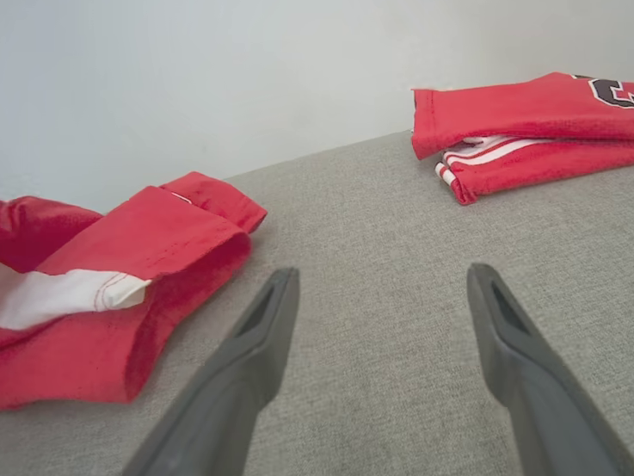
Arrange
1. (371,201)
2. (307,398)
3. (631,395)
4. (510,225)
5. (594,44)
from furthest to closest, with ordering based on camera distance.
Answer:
(594,44), (371,201), (510,225), (307,398), (631,395)

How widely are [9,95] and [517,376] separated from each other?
0.691 m

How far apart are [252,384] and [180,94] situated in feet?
1.894

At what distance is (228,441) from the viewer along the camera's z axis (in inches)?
2.74

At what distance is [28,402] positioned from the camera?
20.9cm

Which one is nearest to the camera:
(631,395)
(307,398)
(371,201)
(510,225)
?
(631,395)

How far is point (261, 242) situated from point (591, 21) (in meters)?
0.572

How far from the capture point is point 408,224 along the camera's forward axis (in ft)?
0.872

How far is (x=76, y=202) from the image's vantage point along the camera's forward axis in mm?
661

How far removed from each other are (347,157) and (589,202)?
0.748 ft

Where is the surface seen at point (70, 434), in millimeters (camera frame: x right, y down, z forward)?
(-109, 88, 202)

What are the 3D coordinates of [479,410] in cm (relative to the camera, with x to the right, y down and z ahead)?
(6.3, 6.7, 15.3)

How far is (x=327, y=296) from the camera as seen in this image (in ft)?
0.753

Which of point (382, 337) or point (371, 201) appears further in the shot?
point (371, 201)

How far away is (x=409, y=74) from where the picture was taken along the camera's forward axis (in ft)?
1.909

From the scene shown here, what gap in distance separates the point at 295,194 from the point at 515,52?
42.4cm

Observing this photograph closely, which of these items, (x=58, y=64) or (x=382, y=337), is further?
(x=58, y=64)

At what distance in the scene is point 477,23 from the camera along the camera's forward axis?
1.805ft

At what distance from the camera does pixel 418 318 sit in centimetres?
19.8

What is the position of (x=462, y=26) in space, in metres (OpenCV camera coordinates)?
(0.192, -0.283, 0.553)

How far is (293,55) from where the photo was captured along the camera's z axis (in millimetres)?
573

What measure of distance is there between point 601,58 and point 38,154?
0.789 metres

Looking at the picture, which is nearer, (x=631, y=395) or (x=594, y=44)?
(x=631, y=395)
